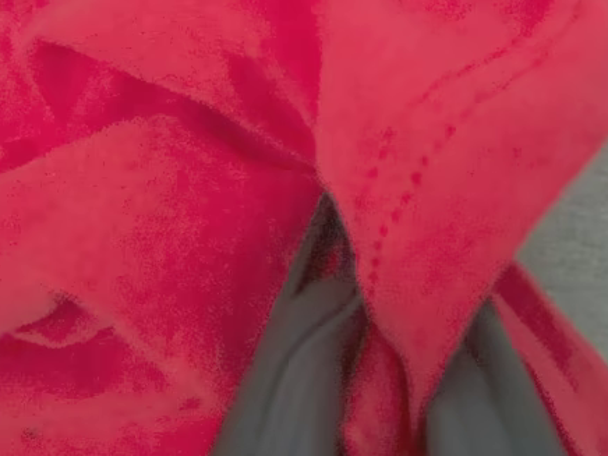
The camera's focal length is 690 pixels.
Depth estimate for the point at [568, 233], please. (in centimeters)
13.9 cm.
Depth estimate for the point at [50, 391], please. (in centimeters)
14.8 cm.
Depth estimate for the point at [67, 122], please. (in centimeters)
14.2 cm.
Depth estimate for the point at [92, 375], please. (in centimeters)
14.6 cm.
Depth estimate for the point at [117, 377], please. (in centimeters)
14.4 cm.
